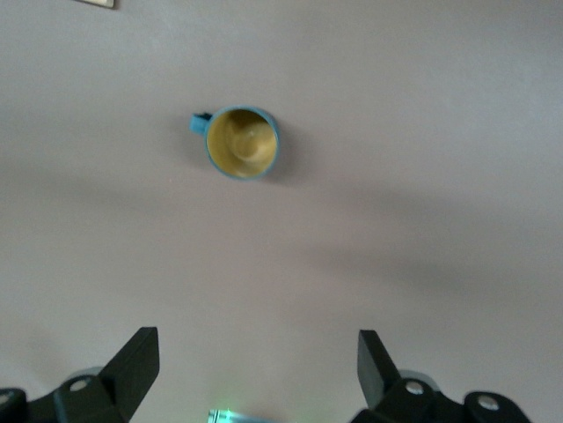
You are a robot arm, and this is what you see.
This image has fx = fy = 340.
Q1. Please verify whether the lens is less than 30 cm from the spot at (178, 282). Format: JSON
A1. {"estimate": false}

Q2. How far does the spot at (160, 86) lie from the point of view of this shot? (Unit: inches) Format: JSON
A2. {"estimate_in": 17.7}

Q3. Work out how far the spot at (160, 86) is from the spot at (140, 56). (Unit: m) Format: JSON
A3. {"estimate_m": 0.043}

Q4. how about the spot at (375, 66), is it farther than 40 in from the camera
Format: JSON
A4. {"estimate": false}

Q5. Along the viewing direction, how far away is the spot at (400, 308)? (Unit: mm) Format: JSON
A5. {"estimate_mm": 547}

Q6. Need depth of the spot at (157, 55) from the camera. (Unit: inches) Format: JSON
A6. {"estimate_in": 17.2}

